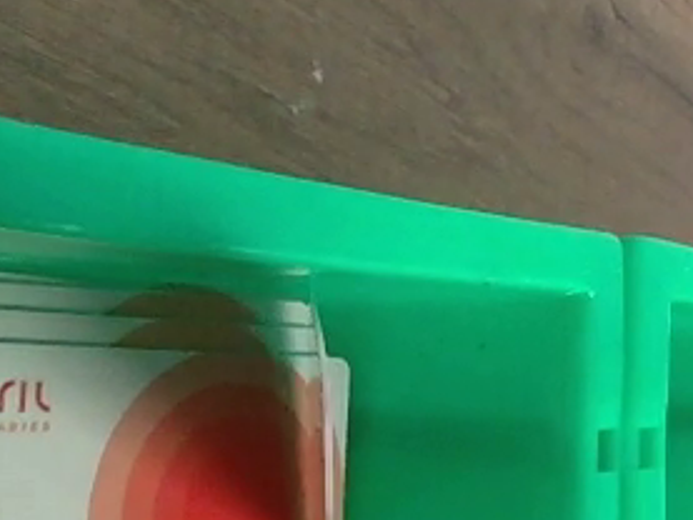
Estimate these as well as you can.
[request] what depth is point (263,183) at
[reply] 11.1 centimeters
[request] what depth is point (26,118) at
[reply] 17.5 centimeters
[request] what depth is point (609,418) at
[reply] 15.8 centimeters
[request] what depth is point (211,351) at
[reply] 16.4 centimeters
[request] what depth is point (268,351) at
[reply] 17.2 centimeters
